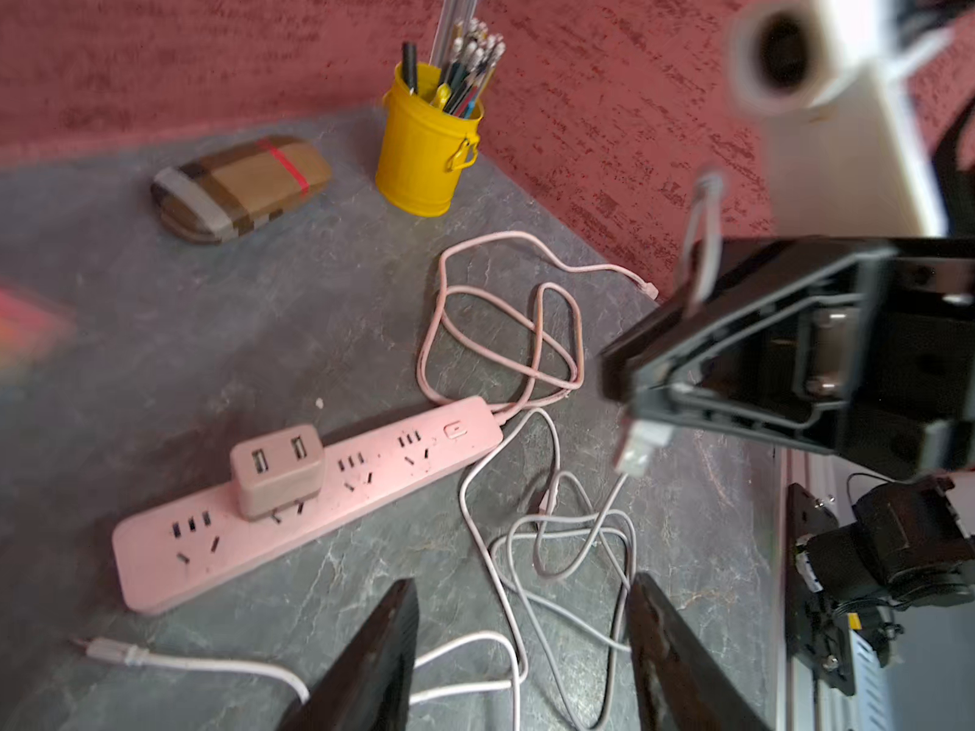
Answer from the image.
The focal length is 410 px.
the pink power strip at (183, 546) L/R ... left
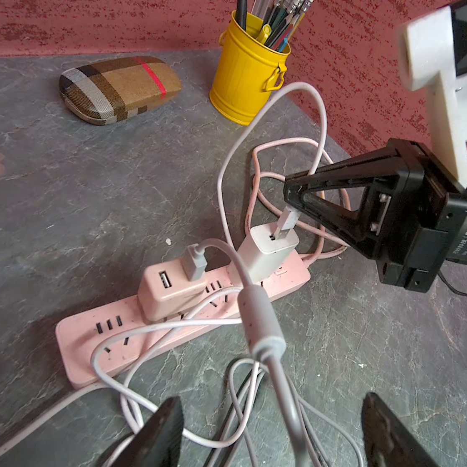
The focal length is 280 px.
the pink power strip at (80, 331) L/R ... left
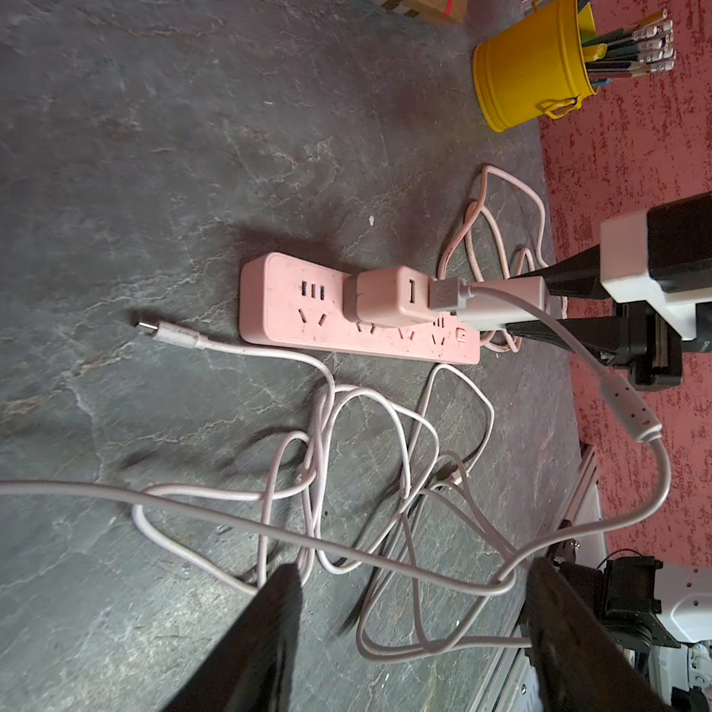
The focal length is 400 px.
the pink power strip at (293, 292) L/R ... left
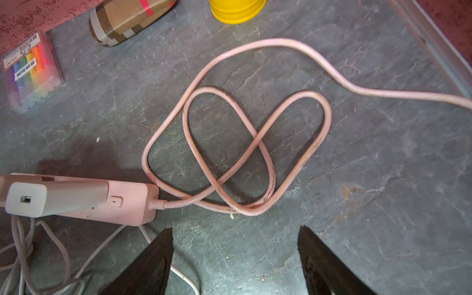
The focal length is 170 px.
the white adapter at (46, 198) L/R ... left
